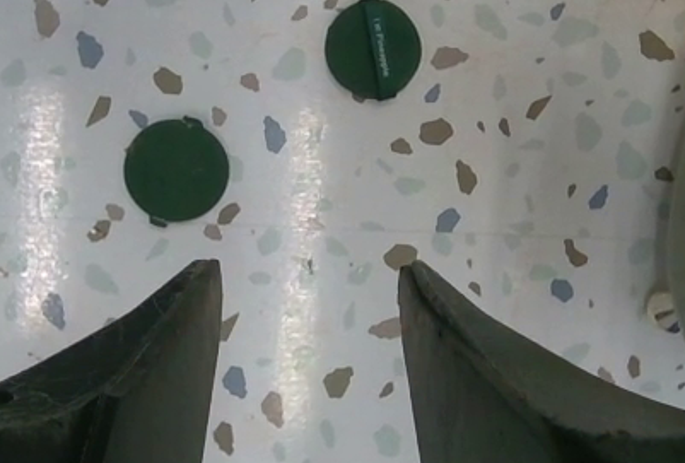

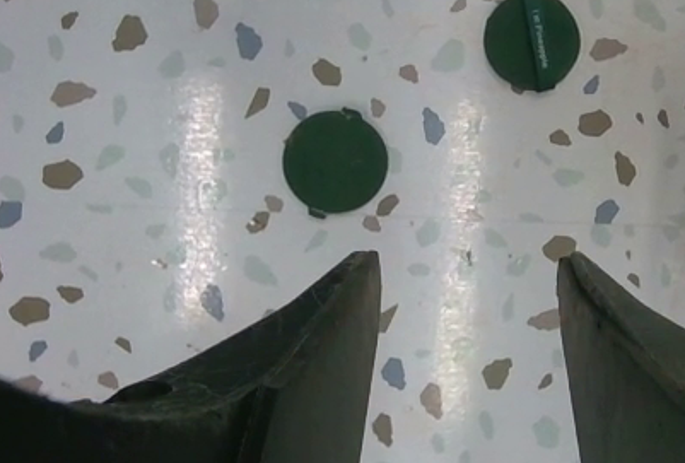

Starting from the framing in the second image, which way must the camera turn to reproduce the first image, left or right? Right.
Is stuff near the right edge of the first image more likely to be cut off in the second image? Yes.
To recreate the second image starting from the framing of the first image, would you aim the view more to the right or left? Left.
